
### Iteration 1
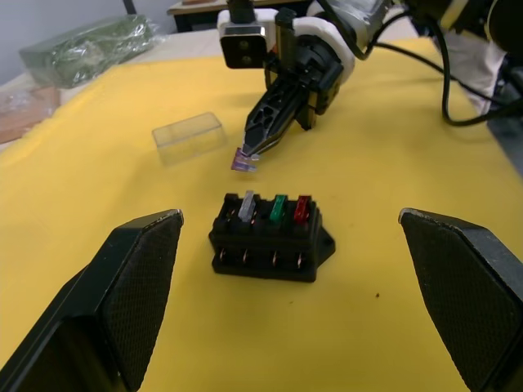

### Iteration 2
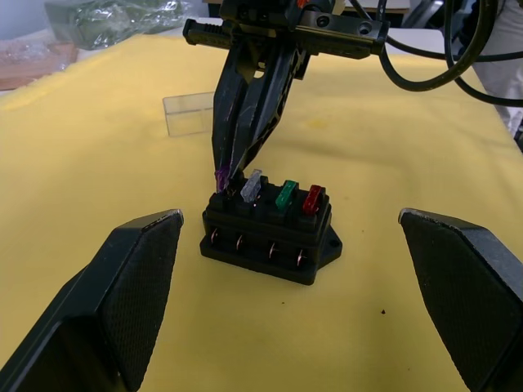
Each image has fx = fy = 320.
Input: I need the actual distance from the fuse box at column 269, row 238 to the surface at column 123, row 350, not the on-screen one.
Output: 10.9 centimetres.
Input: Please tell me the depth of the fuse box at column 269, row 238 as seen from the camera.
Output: 16.8 centimetres.
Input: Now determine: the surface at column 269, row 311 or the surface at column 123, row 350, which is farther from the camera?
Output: The surface at column 269, row 311.
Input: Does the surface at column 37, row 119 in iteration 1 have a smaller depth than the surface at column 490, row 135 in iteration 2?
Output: No.
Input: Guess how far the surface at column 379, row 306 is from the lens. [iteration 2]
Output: 15.5 centimetres.
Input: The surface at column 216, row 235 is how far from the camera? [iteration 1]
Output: 19.3 centimetres.
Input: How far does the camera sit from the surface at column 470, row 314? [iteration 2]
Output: 7.1 centimetres.
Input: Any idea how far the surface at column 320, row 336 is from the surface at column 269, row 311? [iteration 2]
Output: 2.7 centimetres.
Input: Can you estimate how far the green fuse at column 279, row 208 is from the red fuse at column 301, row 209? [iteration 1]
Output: 1.3 centimetres.
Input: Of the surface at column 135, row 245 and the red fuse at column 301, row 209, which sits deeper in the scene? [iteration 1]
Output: The red fuse at column 301, row 209.
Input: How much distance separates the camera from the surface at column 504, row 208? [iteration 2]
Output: 21.1 centimetres.
